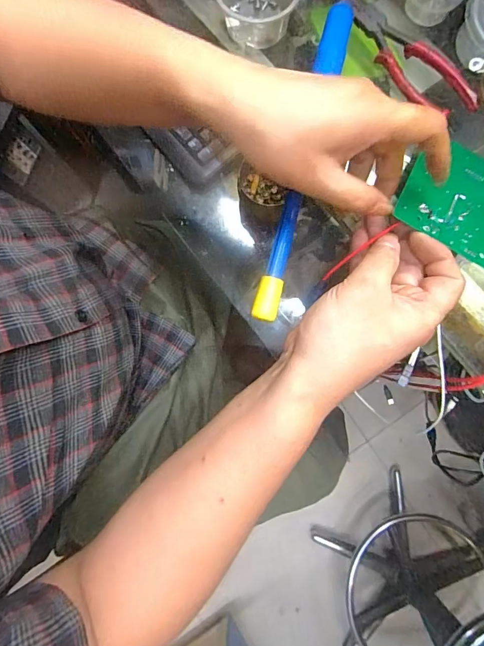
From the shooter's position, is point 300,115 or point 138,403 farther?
point 138,403

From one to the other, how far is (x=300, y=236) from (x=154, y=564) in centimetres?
34.5

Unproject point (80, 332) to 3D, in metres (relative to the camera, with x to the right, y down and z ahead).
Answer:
(-0.145, 0.006, 0.345)

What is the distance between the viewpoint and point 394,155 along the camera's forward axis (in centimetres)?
26.9

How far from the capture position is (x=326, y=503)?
44.31 inches

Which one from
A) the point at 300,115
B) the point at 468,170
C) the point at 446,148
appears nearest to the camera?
the point at 300,115

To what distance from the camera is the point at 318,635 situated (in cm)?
109.3

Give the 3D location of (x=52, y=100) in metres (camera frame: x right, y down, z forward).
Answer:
(-0.150, -0.178, 0.285)

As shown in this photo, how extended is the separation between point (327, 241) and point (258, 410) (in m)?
0.25

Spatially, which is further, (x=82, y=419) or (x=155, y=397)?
(x=155, y=397)

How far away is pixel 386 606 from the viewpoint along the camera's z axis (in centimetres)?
97.2

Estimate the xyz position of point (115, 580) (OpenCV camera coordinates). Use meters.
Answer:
(-0.085, 0.172, 0.277)

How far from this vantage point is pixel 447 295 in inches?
10.03

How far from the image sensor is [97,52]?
0.770 feet

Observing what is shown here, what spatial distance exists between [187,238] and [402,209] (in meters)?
0.26

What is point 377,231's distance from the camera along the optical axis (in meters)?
0.29

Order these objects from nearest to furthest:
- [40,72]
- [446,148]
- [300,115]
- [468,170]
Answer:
[300,115] < [446,148] < [40,72] < [468,170]

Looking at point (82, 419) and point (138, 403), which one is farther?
point (138, 403)

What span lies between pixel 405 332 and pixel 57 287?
28.6cm

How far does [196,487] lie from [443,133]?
286 mm

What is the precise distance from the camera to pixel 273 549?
1113 millimetres

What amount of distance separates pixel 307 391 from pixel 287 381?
15 millimetres

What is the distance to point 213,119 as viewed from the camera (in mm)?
230
